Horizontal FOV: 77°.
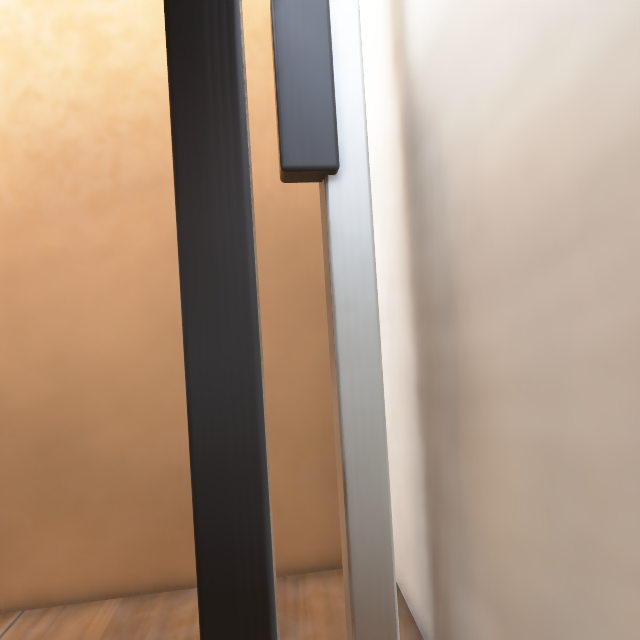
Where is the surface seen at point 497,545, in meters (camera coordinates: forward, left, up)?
(0.306, -0.136, -0.173)

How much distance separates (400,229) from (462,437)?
0.255 metres

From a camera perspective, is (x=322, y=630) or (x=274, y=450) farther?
(x=274, y=450)

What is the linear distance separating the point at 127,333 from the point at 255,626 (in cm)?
47.4

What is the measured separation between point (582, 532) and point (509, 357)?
4.25 inches

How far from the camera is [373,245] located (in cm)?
41.6

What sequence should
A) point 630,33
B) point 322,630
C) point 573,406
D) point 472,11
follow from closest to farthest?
point 630,33
point 573,406
point 472,11
point 322,630

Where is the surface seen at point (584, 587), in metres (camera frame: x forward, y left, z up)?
(0.218, -0.145, -0.146)

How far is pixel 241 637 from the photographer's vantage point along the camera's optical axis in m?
0.257

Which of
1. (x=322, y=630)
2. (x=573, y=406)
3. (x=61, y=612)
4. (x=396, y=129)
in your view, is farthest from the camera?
(x=61, y=612)

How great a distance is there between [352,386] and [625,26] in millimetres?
323

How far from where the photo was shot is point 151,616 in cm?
56.3

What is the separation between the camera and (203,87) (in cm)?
26.1

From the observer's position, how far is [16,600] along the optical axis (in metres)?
0.590

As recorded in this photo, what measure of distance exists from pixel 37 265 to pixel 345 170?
497mm

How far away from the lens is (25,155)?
604 mm

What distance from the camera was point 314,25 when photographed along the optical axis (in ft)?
1.304

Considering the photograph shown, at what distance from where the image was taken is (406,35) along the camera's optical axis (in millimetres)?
430

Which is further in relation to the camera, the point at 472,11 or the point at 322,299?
the point at 322,299

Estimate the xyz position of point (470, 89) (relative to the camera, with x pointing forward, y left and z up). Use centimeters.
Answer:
(30.6, -11.5, 17.7)

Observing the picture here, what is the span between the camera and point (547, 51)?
22.2 centimetres

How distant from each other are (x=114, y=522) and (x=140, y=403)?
0.602ft

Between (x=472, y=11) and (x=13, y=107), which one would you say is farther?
(x=13, y=107)
